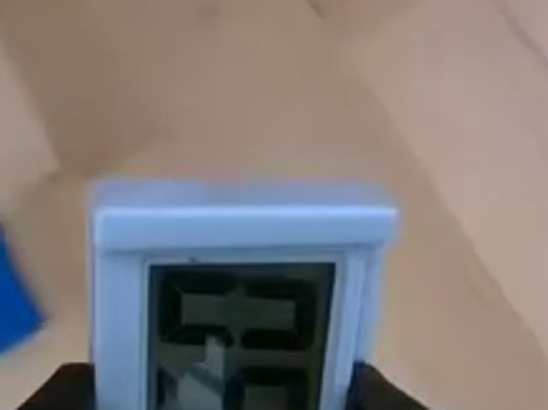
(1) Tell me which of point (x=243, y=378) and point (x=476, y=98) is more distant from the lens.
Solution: point (x=476, y=98)
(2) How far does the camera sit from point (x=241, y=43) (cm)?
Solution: around 39.2 cm
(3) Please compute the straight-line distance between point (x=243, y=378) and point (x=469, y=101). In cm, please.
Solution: around 29.7 cm
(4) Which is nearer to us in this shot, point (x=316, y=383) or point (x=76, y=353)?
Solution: point (x=316, y=383)
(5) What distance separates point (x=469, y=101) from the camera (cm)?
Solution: around 37.3 cm
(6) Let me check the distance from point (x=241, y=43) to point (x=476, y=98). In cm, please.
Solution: around 10.8 cm
